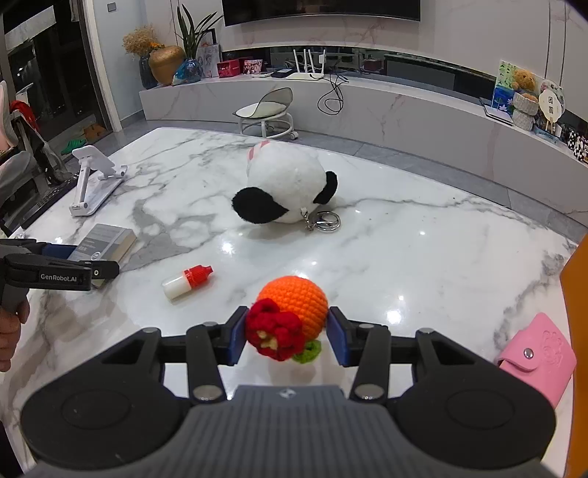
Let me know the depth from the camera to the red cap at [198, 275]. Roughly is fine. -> 9 inches
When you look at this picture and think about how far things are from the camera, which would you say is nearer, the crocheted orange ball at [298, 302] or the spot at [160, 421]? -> the spot at [160, 421]
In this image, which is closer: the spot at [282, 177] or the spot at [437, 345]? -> the spot at [437, 345]
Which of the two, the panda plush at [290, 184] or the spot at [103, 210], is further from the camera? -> the spot at [103, 210]
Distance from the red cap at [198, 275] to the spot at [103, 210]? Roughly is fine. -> 10 inches
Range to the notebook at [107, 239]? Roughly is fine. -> 11 inches
